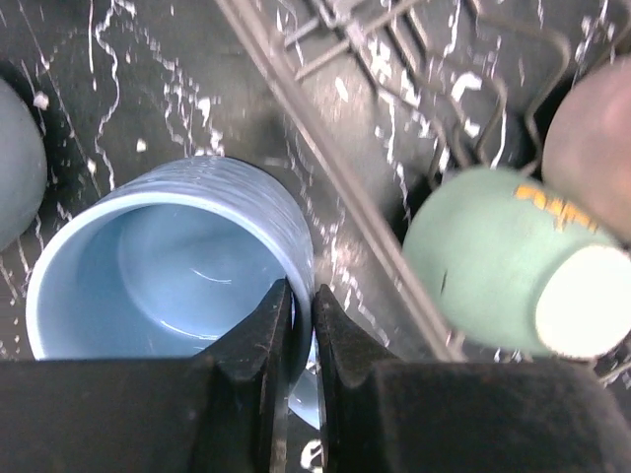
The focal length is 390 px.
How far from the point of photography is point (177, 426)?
36 millimetres

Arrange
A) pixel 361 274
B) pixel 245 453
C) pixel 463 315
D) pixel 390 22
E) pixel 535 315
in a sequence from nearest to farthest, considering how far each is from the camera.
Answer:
pixel 245 453
pixel 535 315
pixel 463 315
pixel 390 22
pixel 361 274

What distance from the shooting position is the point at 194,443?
40 millimetres

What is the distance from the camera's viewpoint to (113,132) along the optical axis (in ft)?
0.611

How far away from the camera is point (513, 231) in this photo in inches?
5.66

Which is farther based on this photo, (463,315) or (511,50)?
(511,50)

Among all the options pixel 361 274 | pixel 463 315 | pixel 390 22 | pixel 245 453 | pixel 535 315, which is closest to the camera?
pixel 245 453

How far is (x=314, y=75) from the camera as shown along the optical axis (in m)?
0.186

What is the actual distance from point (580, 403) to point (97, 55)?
0.699 ft

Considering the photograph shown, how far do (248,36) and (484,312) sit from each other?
159 millimetres

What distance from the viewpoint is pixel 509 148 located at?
202 mm

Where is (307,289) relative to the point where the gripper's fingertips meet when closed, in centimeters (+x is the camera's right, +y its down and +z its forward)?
(0.1, -0.3, -2.3)

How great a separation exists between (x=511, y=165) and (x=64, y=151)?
0.227 meters

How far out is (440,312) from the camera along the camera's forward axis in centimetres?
16.9

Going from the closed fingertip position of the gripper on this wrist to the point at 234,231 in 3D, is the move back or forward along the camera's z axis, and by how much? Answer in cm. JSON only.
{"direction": "forward", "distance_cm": 3.4}

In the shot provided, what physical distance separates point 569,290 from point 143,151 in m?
0.192

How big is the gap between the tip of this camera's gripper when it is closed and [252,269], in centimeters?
4.3

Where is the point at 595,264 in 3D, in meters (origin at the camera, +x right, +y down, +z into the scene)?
(0.102, 0.009, 0.135)

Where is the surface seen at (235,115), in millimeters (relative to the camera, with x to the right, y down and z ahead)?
(-36, -60, 188)

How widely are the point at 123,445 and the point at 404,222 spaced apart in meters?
0.192

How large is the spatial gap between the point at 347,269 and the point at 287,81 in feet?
0.333

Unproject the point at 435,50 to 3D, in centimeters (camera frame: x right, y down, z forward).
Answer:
(6.2, -9.2, 18.7)

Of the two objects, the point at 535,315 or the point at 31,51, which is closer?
the point at 535,315

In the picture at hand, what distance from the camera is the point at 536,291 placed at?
5.25 inches

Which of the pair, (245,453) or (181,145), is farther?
(181,145)

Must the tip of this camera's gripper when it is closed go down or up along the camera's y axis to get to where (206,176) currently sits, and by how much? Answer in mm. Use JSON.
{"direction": "up", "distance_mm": 41}

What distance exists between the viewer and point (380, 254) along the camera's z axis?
21.4cm
